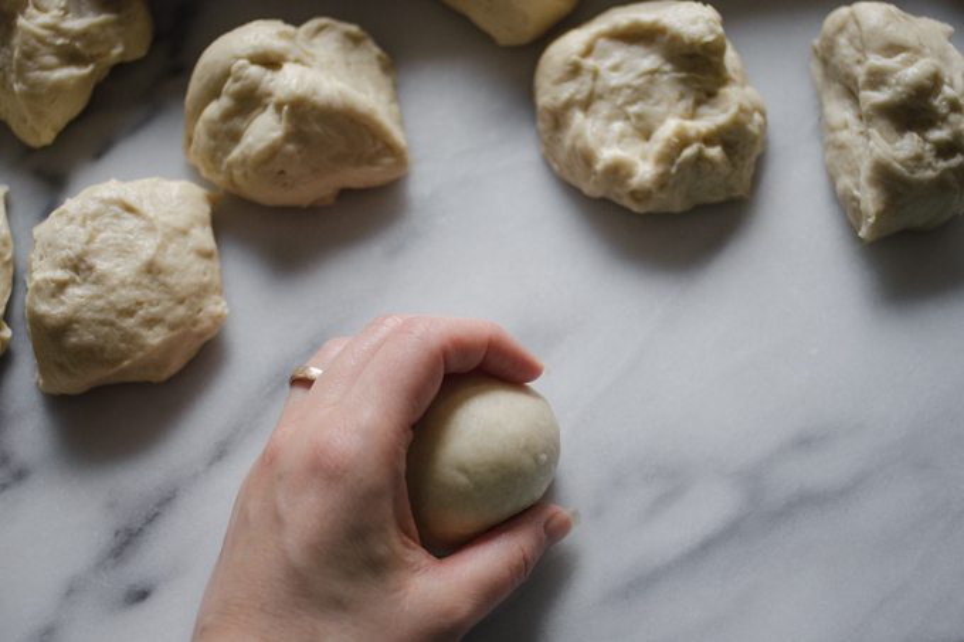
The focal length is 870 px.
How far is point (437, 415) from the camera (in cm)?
26.9
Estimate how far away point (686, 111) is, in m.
0.318
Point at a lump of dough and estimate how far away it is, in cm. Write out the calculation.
Pixel: (295, 112)
Opposite edges: (185, 107), (400, 118)
Size in the image = sqrt((400 - 185)^2 + (118 - 107)^2) = 215 px
True size: about 8.0 cm
Depth = focal length * true size / size in the image = 870 * 8.0 / 215 = 32.4 cm
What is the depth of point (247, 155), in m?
0.316
